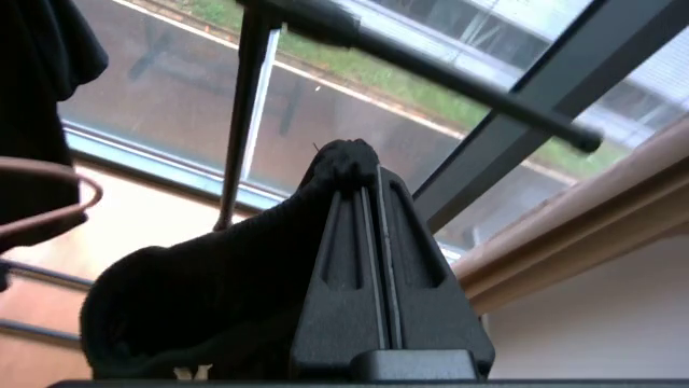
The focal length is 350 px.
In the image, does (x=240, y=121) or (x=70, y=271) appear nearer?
(x=240, y=121)

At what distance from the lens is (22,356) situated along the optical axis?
3.128 feet

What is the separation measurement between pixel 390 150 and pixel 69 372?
45.23 inches

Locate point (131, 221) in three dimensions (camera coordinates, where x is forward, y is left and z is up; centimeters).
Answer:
(120.4, 73.7, -8.4)

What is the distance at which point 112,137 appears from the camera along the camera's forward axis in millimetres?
1305

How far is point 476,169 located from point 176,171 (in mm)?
1080

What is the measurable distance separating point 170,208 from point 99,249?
0.839ft

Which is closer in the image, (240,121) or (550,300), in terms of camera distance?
(240,121)

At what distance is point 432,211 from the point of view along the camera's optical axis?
1.045 meters

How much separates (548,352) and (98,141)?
68.93 inches

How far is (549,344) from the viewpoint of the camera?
1.125 m

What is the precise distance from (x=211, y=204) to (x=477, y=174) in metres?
0.968

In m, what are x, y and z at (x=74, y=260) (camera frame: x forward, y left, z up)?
(1.094, 0.857, -0.200)

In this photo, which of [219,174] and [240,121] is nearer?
[240,121]

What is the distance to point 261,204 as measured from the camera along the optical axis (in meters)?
1.413

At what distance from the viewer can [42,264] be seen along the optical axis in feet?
3.480

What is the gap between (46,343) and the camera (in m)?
0.983

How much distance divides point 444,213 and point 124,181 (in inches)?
44.62

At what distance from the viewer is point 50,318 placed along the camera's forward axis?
100.6 centimetres

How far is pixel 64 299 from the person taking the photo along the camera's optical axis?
1.037 metres

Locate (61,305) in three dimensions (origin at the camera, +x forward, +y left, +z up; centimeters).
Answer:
(102.9, 84.6, -32.5)
